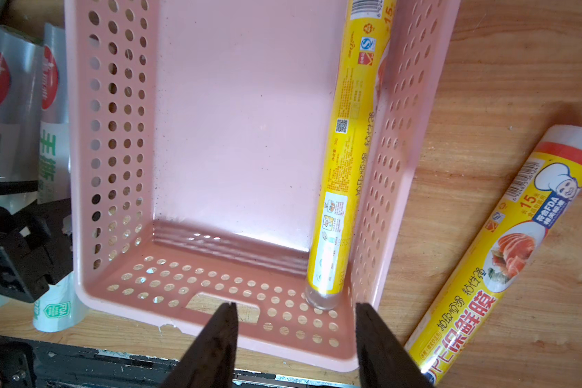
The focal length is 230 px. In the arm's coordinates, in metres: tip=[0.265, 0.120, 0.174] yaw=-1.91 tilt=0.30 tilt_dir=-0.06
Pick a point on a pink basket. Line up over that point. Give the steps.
Pink basket: pixel (202, 74)
Going straight down, the gripper lands at: (315, 218)
Gap right in the picture ≈ -0.119 m
Gap up in the picture ≈ 0.130 m
Picture right, in the arm's axes = (cos(yaw), sin(yaw)) = (cos(-1.91), sin(-1.91)) = (-0.333, -0.943)
Picture up, in the arm's axes = (-sin(yaw), cos(yaw)) = (0.943, -0.333)
Move = gap right * picture right + gap up * picture up = -0.119 * (-0.333, -0.943) + 0.130 * (0.943, -0.333) = (0.162, 0.069) m
New position = tip + move = (0.265, 0.120) + (0.162, 0.069) = (0.427, 0.189) m
Distance to move = sqrt(0.162^2 + 0.069^2) = 0.176 m
Lined up to begin with (within 0.02 m)? 0.176 >= 0.02, so no
